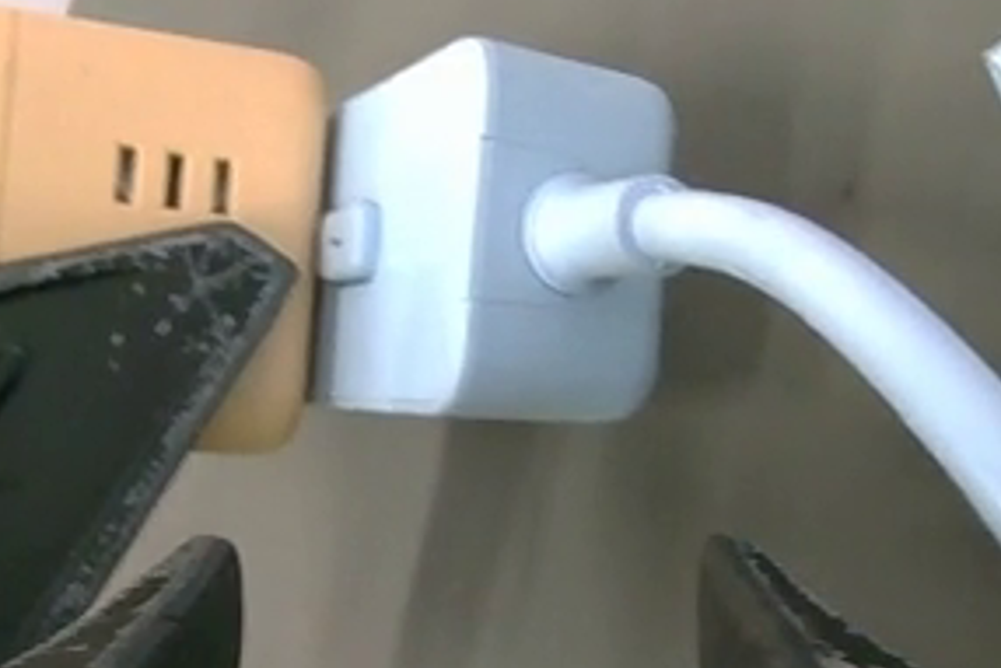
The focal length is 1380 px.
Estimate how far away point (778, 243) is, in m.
0.123
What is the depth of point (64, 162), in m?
0.175
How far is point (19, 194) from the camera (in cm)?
17.3
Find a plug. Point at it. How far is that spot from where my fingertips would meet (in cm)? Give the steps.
Where the fingertips would meet: pixel (469, 561), depth ≈ 14.9 cm
Plug: pixel (439, 313), depth ≈ 15.8 cm
Ahead = object depth - fingertip depth = 15.8 - 14.9 = 0.9 cm
Right of the fingertips ≈ -0.4 cm
Down from the fingertips ≈ -2.7 cm
Straight-line distance = sqrt(ahead^2 + right^2 + down^2) = sqrt(0.9^2 + (-0.4)^2 + (-2.7)^2) = 2.9 cm
